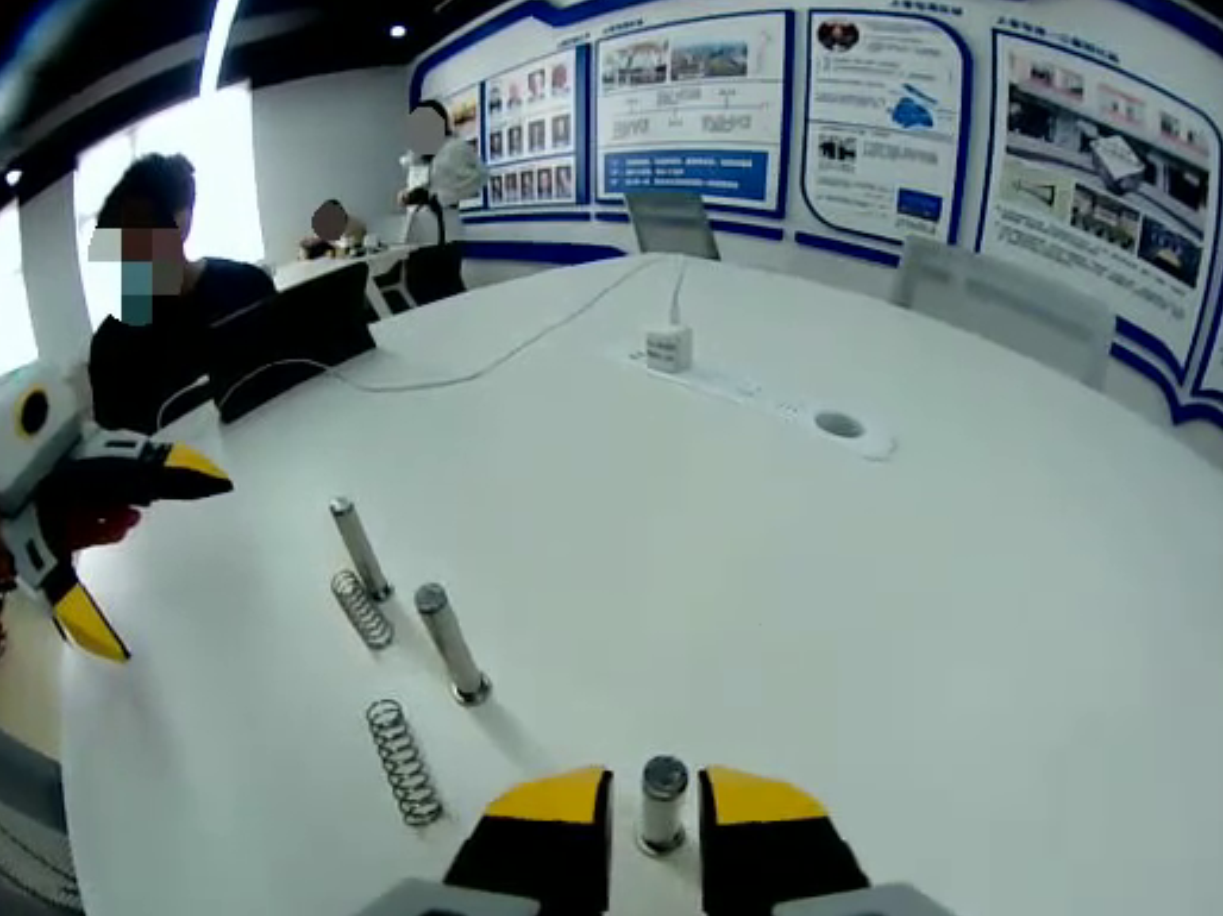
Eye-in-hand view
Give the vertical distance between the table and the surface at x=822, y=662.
0.0 centimeters
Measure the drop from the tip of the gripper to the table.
4.6 centimeters
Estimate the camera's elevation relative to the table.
17.4 centimeters
